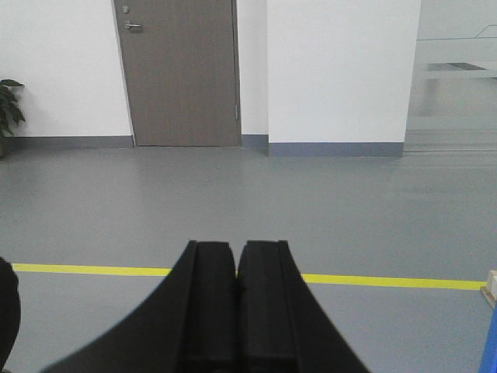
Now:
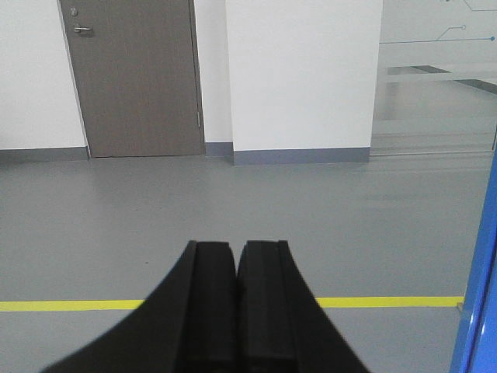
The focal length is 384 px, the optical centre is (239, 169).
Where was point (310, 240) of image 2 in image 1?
[340, 226]
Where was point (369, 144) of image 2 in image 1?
[403, 140]
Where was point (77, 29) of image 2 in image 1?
[128, 25]
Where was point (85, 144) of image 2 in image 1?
[131, 134]
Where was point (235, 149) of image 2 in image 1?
[270, 141]
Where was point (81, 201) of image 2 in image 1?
[127, 184]
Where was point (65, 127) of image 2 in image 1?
[114, 117]
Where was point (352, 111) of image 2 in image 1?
[387, 106]
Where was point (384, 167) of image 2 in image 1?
[418, 162]
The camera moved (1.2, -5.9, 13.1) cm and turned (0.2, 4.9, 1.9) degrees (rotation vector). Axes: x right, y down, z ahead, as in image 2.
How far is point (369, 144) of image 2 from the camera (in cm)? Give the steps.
Same point in image 1: (403, 140)
Lens distortion: small
Without the rotation = (403, 140) rotated by (-0.2, -4.9, -1.9) degrees = (364, 138)
Shift in y = 138 - 144 = -6 px, too small to triangulate
Depth ≈ 264.9 cm
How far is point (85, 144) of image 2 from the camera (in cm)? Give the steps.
Same point in image 1: (131, 134)
Lens distortion: small
Without the rotation = (131, 134) rotated by (-0.2, -4.9, -1.9) degrees = (94, 139)
Shift in x = 94 - 85 = 9 px, too small to triangulate
Depth ≈ 298.7 cm
